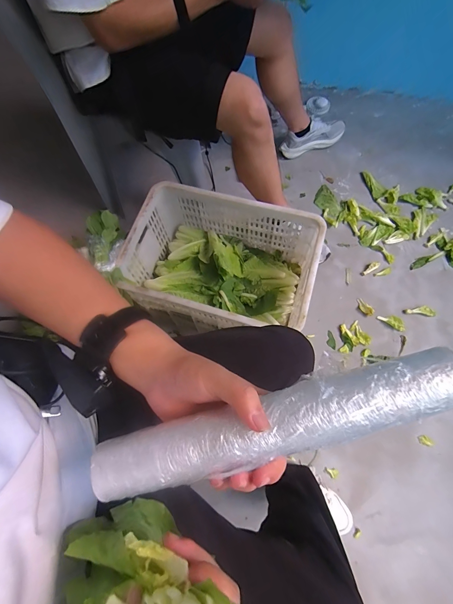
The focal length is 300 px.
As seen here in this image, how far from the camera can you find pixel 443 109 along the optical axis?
1326 millimetres

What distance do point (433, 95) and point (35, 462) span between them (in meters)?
1.888

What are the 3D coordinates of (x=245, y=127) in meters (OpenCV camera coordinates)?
(0.045, -0.407, 0.693)

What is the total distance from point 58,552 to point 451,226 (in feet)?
4.651

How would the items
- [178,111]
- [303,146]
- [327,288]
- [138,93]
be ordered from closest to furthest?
1. [138,93]
2. [178,111]
3. [327,288]
4. [303,146]

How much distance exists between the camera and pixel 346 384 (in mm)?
229

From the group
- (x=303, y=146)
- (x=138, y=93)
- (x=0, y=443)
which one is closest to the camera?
(x=0, y=443)

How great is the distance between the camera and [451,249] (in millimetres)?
1084

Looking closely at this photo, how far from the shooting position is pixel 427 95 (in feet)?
4.437

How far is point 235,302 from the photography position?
942mm

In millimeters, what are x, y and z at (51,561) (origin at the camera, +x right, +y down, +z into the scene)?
(-162, 240, 275)

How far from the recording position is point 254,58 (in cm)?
89.2

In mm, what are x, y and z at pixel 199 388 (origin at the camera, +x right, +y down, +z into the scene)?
(-22, 70, 242)

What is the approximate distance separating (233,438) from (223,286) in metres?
0.737

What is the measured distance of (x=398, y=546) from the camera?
31.59 inches

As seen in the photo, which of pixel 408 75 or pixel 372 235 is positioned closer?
pixel 372 235

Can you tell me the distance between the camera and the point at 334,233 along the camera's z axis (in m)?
1.139

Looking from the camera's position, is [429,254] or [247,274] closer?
[247,274]

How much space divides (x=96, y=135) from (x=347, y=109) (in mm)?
1094

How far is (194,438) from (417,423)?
3.177 feet

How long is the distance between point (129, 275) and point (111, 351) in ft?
2.129

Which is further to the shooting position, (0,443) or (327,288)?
(327,288)

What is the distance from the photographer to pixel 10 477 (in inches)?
9.74
